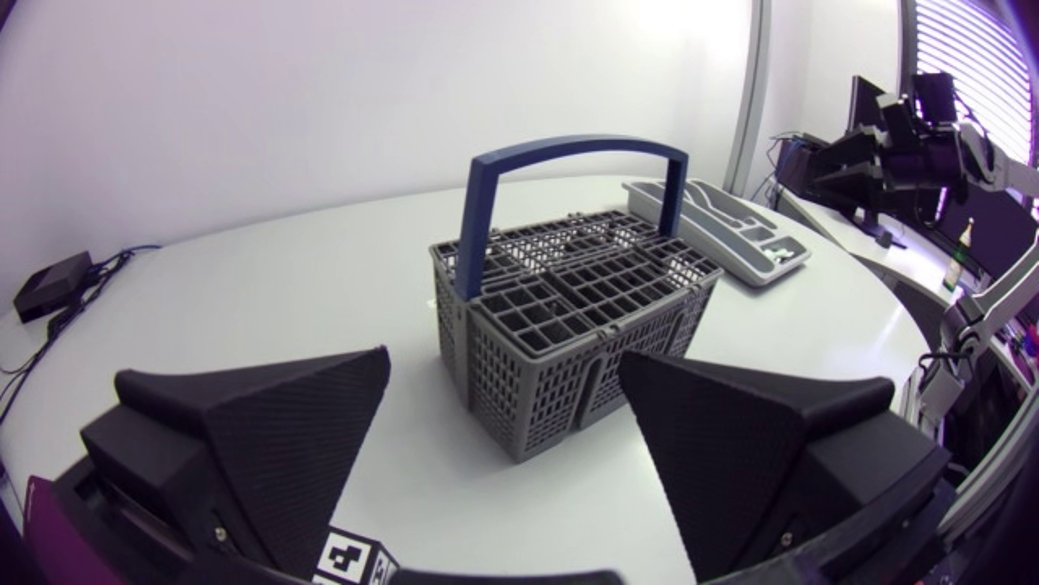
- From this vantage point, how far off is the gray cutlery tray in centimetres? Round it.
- The camera is 60 cm from the gray cutlery tray.
